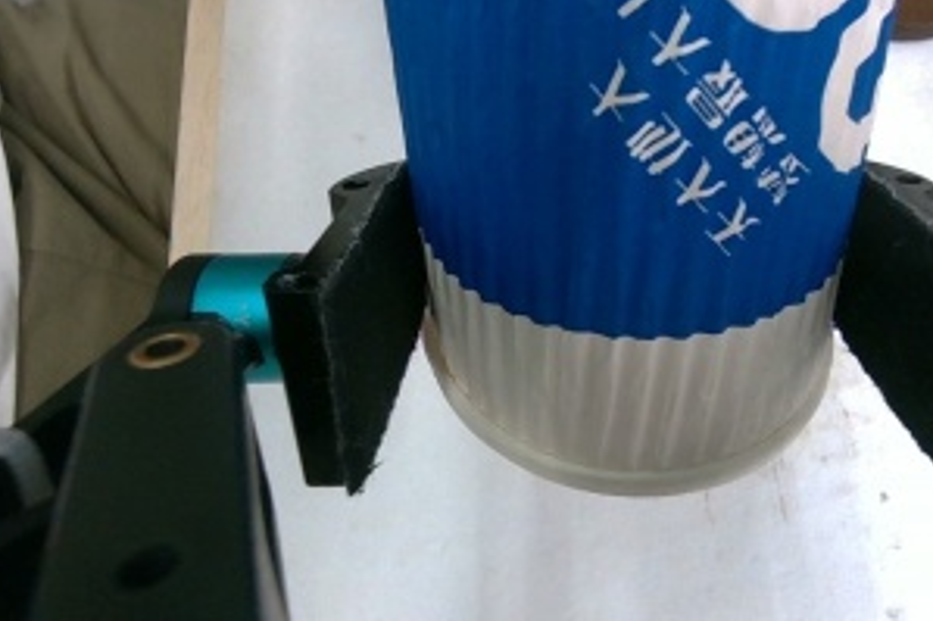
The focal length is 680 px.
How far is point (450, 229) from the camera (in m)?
0.089
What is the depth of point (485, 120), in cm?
7.6
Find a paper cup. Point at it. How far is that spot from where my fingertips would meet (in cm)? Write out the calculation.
Where the fingertips would meet: at (624, 297), depth ≈ 11.2 cm
Paper cup: at (638, 17), depth ≈ 6.6 cm
Ahead = object depth - fingertip depth = 6.6 - 11.2 = -4.6 cm
Right of the fingertips ≈ -0.2 cm
Down from the fingertips ≈ -3.1 cm
Total distance = √(ahead² + right² + down²) = √((-4.6)² + (-0.2)² + (-3.1)²) = 5.6 cm
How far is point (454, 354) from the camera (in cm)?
10.3
